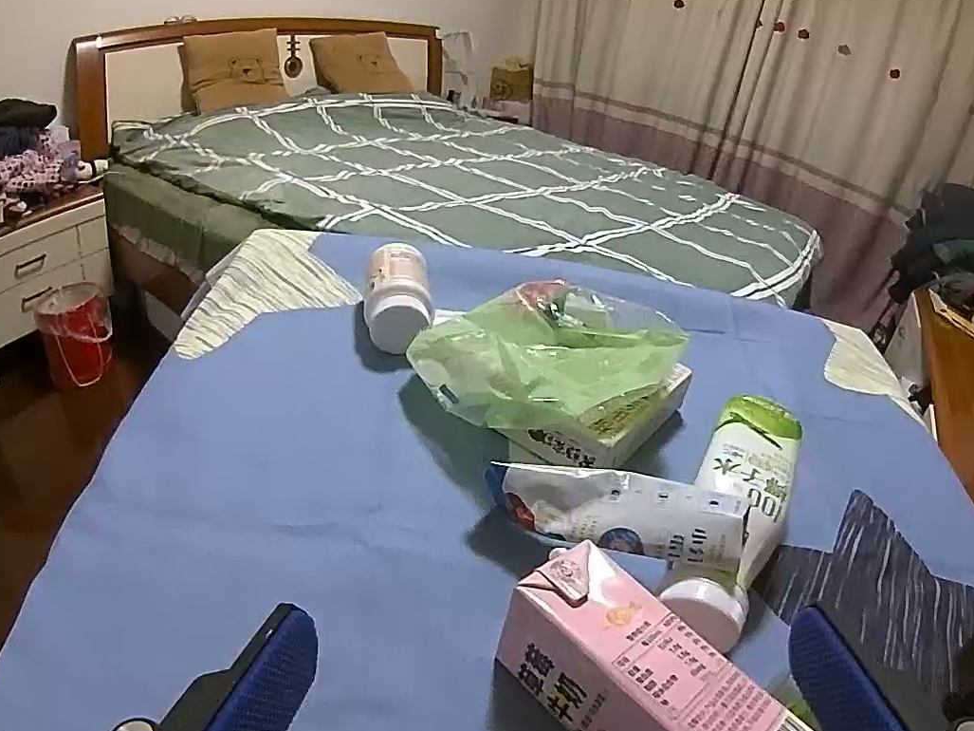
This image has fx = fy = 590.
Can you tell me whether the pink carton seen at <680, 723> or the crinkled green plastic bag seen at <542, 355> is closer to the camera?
the pink carton
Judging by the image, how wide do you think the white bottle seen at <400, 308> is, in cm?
about 4.5 centimeters
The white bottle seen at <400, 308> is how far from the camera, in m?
about 0.362 meters
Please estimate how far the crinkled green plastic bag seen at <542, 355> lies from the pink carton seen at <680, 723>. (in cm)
about 23.1 centimeters
